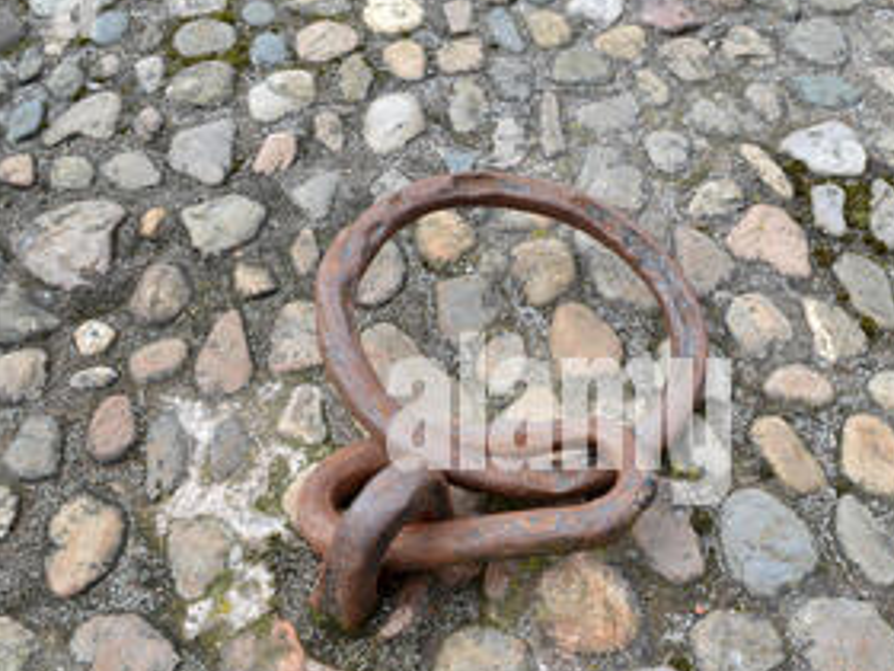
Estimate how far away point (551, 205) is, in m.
0.670
